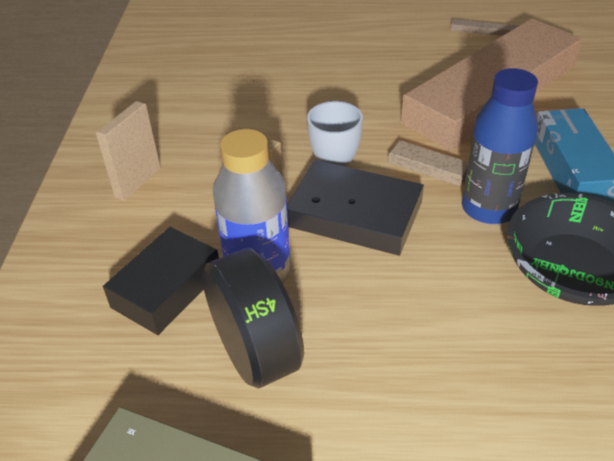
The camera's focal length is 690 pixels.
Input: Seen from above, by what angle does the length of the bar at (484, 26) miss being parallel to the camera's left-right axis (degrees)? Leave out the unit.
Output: 15
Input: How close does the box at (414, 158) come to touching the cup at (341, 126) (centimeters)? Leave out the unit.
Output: 3
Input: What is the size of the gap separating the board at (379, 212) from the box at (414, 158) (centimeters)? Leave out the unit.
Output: 3
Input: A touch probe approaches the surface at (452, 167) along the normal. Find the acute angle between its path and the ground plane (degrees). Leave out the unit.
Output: 89
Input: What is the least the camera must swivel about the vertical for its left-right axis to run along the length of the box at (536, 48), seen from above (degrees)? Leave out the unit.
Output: 43
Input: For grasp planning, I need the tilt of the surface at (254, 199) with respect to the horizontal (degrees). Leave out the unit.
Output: 64
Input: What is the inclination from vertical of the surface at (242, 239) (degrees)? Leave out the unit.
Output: 0
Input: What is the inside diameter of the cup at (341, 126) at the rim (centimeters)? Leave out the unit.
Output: 4
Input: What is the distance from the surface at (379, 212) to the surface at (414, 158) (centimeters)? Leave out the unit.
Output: 9
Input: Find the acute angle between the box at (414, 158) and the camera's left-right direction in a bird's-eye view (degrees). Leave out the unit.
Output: 30
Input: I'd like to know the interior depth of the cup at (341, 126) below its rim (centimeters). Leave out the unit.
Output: 4
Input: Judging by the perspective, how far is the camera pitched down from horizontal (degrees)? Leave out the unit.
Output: 44
